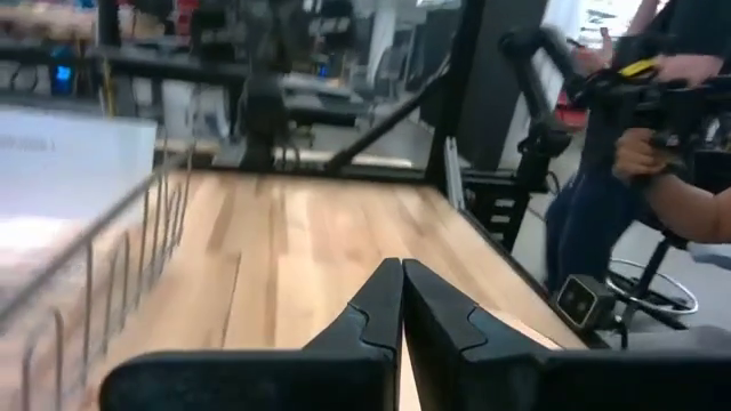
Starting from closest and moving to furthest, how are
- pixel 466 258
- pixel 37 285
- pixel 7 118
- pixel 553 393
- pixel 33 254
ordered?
pixel 553 393
pixel 37 285
pixel 7 118
pixel 33 254
pixel 466 258

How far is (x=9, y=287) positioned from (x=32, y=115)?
0.163 meters

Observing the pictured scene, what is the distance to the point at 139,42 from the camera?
1.079m

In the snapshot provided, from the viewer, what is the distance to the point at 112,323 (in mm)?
327

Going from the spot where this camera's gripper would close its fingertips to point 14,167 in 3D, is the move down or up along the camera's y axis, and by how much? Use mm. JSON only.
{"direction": "up", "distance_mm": 57}

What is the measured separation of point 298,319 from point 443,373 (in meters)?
0.319

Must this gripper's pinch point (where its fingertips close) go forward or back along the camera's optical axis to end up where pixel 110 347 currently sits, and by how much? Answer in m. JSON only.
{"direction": "forward", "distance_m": 0.195}

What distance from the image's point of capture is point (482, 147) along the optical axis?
11.622ft

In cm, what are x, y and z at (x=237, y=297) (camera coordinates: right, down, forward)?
(-13.7, 9.2, 38.4)

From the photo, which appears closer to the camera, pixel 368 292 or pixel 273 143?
pixel 368 292

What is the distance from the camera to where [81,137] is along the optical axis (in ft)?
1.097

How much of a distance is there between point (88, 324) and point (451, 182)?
0.594 metres

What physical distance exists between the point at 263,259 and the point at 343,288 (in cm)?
10.8

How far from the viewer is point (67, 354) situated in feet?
0.960

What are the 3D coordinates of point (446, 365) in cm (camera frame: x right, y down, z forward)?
(1.4, 2.8, 6.6)

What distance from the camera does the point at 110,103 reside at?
108.5 cm

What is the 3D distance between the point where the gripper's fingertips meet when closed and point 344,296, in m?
0.312

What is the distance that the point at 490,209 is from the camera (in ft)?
2.781

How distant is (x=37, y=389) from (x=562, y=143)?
845mm

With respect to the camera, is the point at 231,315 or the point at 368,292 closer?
the point at 368,292

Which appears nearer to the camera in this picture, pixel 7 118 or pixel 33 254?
pixel 7 118

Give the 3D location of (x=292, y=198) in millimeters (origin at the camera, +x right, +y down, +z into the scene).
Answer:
(-130, -19, 634)

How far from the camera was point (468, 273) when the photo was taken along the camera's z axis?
1.590ft

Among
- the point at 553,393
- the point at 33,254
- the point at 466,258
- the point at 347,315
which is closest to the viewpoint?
the point at 553,393

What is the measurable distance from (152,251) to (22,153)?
155 mm

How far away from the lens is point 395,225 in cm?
58.9

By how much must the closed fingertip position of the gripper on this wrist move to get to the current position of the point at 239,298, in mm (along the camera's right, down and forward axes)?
(-144, 74, 273)
